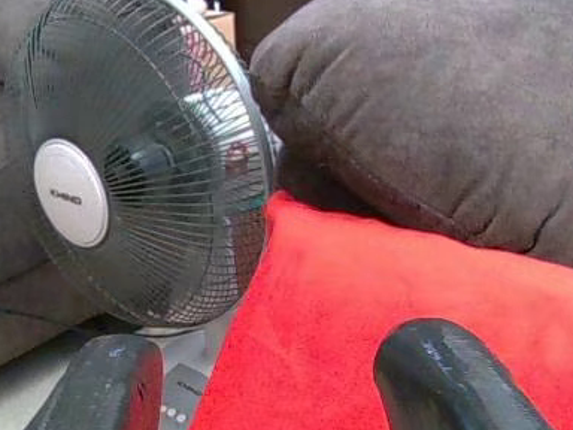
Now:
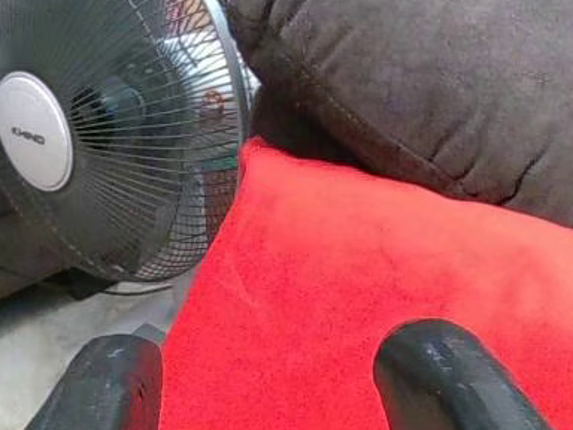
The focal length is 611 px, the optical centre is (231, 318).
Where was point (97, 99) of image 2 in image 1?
[127, 155]
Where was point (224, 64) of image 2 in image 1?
[247, 118]
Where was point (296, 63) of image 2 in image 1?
[317, 128]
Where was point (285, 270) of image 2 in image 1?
[316, 325]
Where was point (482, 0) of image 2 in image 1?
[491, 67]
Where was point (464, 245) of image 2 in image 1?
[487, 299]
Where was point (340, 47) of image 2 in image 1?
[359, 114]
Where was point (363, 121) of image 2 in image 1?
[384, 180]
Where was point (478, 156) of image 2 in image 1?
[495, 212]
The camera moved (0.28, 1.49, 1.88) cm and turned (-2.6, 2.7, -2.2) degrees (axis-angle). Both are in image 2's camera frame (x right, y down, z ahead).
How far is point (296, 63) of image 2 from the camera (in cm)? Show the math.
Match in image 1: (317, 128)
Lens distortion: small
With the camera's turn undone = (317, 128) rotated by (2.6, -2.7, 2.2) degrees = (297, 101)
Disparity in y = 101 - 63 = 38 px
Pixels from centre = 101 - 318 = -217 px
Depth = (focal length * move down - pixels from centre * move ahead) / disparity = (611 * 1.49 - (-217) * 1.88) / 38 = (910.39 - (-407.96)) / 38 = 1318.35 / 38 = 34.7 cm
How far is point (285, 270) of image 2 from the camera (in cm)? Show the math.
Match in image 1: (316, 325)
Lens distortion: small
With the camera's turn undone = (316, 325) rotated by (2.6, -2.7, 2.2) degrees = (287, 300)
Disparity in y = 300 - 270 = 30 px
Pixels from centre = 300 - 318 = -18 px
Depth = (focal length * move down - pixels from centre * move ahead) / disparity = (611 * 1.49 - (-18) * 1.88) / 30 = (910.39 - (-33.84)) / 30 = 944.23 / 30 = 31.5 cm
